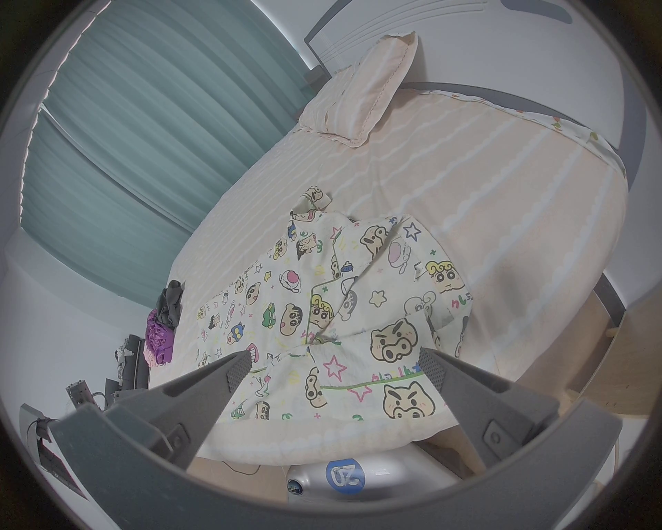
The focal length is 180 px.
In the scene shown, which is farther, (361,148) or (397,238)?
(361,148)

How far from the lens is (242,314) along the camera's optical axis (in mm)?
365

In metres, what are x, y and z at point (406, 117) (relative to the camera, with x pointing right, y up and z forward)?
(0.214, 0.415, 0.387)

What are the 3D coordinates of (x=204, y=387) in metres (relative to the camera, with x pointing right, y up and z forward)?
(-0.047, -0.046, 0.050)

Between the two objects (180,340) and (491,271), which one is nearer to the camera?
(491,271)

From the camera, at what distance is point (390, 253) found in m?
0.24

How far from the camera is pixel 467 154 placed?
242 millimetres

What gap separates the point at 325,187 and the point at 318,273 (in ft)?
0.77

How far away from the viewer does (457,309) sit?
0.542 feet

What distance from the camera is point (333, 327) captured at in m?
0.24

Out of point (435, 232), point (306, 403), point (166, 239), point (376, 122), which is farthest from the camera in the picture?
point (166, 239)

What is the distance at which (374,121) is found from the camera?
1.364 ft

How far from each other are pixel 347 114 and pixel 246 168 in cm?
126.2

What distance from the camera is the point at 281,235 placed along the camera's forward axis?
1.372ft

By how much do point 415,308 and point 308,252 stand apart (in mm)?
201

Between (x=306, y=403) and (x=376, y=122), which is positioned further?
(x=376, y=122)

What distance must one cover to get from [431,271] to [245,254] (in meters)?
0.47

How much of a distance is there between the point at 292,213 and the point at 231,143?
4.632ft

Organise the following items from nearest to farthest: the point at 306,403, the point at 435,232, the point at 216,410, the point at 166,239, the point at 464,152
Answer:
the point at 216,410, the point at 306,403, the point at 435,232, the point at 464,152, the point at 166,239

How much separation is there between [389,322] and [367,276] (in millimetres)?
70

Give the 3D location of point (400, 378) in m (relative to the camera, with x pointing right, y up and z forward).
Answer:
(0.063, -0.101, 0.138)

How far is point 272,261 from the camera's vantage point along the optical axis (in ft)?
1.25

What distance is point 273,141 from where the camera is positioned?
1280 mm
